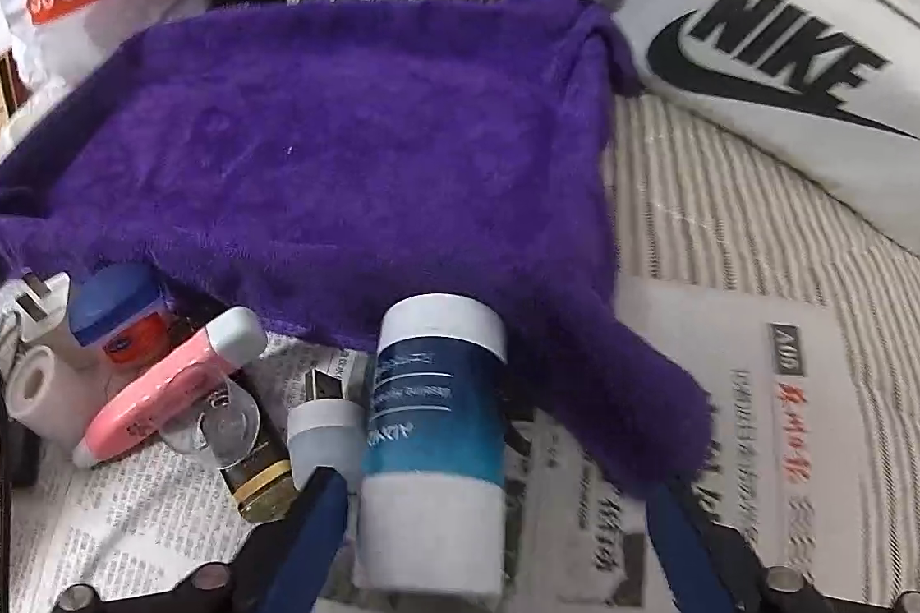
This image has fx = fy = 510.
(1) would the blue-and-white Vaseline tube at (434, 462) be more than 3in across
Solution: no
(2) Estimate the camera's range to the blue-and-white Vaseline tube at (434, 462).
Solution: 110mm
